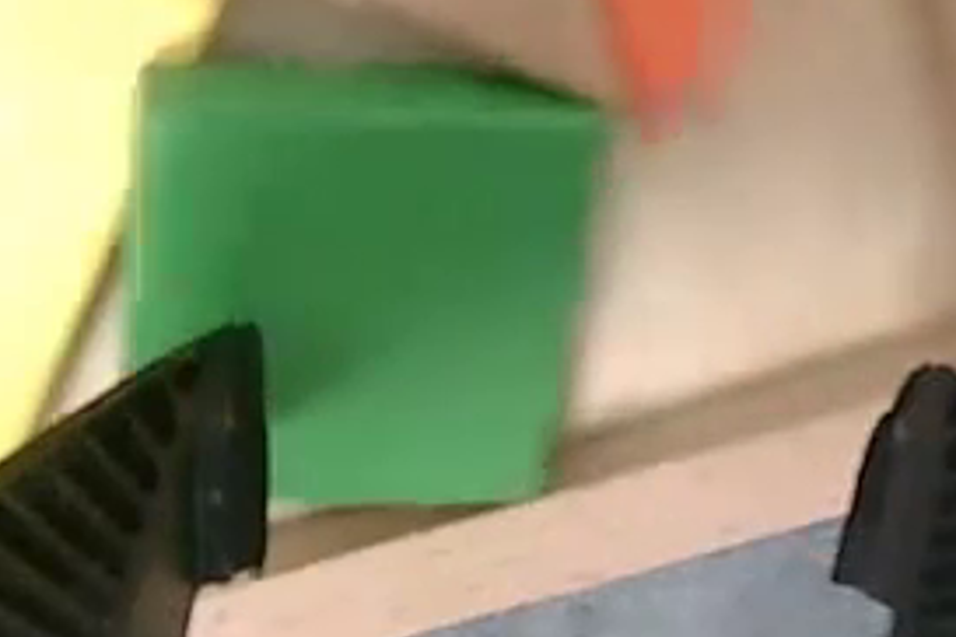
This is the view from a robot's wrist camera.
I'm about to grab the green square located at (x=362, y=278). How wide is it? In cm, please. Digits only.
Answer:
3.6
